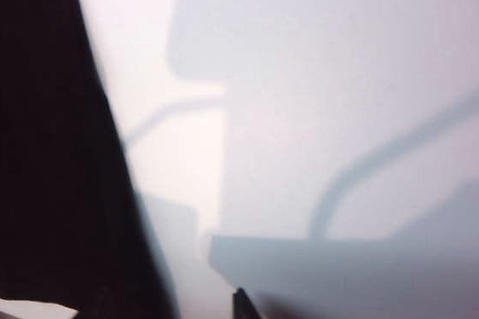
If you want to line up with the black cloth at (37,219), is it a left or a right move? left
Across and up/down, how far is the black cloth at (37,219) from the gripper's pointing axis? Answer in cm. 7.0 to the left, 3.4 down
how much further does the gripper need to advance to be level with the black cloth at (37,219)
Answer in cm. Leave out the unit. 6.8
